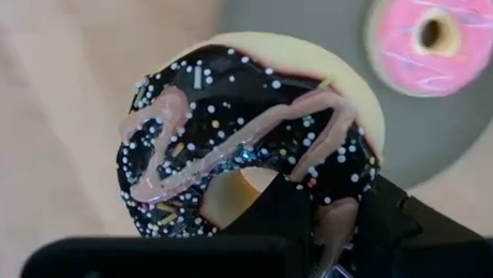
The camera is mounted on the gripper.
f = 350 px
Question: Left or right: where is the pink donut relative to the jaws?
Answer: Right

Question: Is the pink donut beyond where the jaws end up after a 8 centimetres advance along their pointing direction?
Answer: Yes

